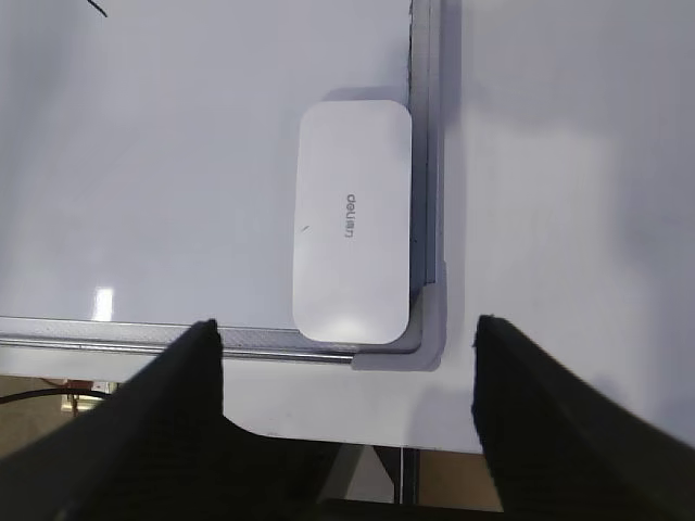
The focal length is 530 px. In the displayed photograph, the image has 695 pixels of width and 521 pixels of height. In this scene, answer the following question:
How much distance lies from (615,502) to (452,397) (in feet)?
0.81

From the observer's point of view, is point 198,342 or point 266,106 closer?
point 198,342

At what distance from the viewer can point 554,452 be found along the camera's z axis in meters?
0.08

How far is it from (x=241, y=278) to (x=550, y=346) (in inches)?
7.18

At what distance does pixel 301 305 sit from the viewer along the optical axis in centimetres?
28.3

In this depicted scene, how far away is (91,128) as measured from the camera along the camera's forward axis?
0.35 m

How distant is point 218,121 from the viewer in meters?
0.34

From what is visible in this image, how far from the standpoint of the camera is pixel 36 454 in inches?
2.77

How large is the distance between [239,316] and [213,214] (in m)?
0.07

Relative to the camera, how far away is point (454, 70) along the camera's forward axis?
32.8 cm

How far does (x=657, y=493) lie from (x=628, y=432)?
1.6 centimetres

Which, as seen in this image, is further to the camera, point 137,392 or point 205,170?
point 205,170

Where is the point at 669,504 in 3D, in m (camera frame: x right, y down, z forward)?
(0.035, 0.029, 0.058)

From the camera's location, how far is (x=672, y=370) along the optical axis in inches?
11.34

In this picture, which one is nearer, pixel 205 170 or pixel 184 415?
pixel 184 415

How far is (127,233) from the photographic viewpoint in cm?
33.7

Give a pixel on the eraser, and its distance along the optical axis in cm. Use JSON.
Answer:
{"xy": [353, 217], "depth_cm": 28.2}

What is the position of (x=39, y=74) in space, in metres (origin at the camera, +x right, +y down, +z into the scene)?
(-0.210, -0.113, 0.364)
